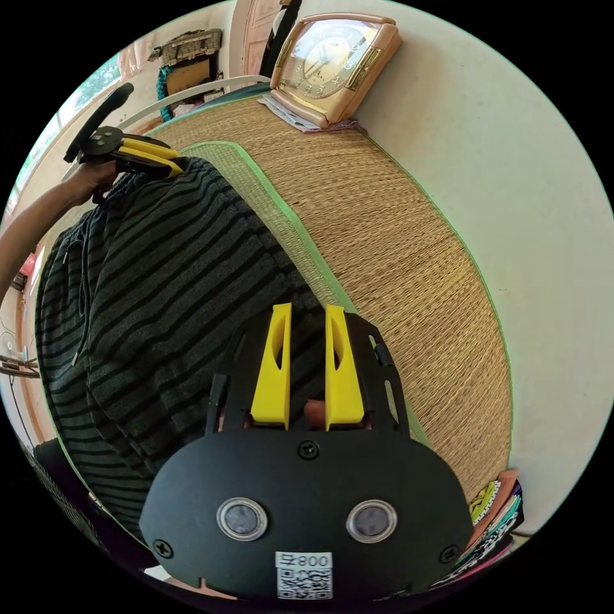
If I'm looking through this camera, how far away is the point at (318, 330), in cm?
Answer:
Around 15.0 cm.
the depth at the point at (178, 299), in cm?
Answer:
Around 14.5 cm.
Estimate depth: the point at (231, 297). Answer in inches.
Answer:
Around 6.0 in.
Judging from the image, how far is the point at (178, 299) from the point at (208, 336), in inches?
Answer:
Around 1.9 in.
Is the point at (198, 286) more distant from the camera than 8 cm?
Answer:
Yes.
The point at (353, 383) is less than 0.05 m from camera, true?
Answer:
No.
